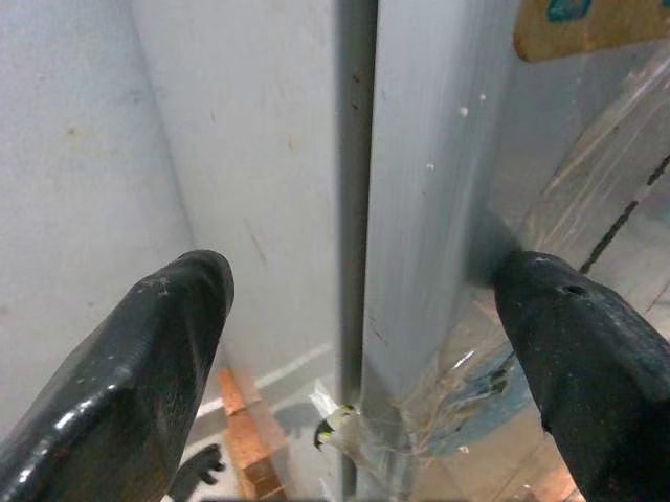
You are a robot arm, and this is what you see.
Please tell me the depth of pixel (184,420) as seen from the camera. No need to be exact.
8cm
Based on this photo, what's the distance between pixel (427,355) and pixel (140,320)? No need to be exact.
7cm
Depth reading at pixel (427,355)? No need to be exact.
10cm
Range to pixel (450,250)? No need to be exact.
8cm
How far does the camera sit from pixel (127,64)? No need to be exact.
49cm
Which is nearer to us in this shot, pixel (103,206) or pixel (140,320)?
pixel (140,320)
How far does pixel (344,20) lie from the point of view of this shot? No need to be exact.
8cm
